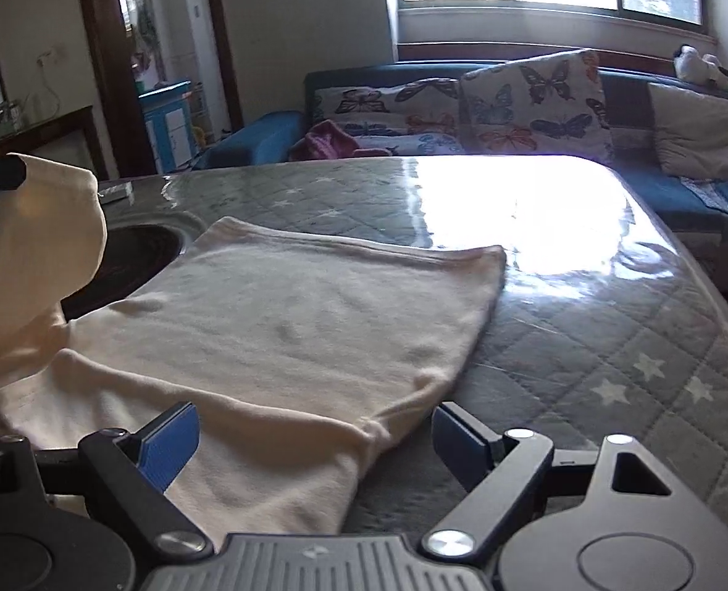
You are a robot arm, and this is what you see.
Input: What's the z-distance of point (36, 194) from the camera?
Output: About 19.3 centimeters
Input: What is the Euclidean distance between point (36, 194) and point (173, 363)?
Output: About 14.0 centimeters
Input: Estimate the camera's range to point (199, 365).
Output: About 27.8 centimeters
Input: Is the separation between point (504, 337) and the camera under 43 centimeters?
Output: Yes
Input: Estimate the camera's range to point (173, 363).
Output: About 28.0 centimeters
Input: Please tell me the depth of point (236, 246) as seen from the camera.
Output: About 42.5 centimeters
